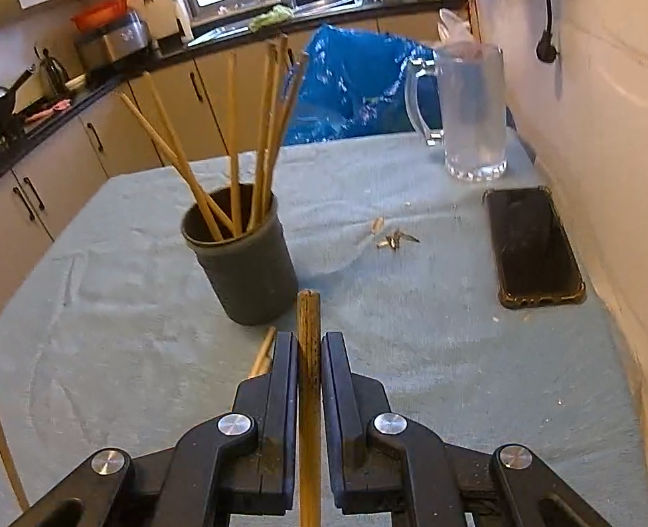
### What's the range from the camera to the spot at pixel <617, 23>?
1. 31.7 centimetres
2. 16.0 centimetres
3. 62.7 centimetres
1. 31.7 centimetres

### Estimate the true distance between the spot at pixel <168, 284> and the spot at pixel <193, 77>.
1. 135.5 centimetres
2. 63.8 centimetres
1. 135.5 centimetres

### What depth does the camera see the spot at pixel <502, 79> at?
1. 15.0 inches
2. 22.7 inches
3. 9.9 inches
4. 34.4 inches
1. 15.0 inches

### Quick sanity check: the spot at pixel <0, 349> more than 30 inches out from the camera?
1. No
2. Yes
1. No

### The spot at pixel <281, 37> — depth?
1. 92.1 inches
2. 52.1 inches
2. 52.1 inches

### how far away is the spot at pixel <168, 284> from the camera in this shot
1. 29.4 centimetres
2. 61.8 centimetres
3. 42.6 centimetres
3. 42.6 centimetres

